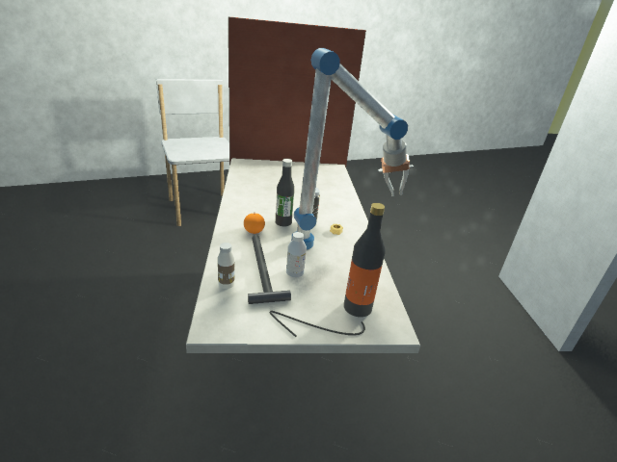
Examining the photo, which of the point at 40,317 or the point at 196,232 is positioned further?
the point at 196,232

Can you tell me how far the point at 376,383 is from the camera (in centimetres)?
166.9

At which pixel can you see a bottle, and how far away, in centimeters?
[296, 256], 109.1 centimeters

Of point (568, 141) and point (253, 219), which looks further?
point (568, 141)

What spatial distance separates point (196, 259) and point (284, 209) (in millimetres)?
1159

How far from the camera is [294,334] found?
3.054 feet

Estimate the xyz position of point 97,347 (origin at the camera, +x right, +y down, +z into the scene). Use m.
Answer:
(-0.906, 0.504, 1.698)

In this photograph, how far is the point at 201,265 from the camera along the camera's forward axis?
2268 mm

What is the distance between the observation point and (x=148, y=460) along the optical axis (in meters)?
1.32

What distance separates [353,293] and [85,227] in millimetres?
2155

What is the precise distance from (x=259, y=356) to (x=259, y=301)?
823 mm

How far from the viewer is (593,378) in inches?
70.84

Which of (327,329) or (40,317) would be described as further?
(40,317)

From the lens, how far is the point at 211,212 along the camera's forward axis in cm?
281.3

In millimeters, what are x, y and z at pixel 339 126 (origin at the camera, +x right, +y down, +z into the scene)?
(146, -488, 1842)

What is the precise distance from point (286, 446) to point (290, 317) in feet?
2.28

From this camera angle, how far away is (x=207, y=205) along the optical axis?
289.5 cm

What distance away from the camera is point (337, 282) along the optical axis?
44.32 inches
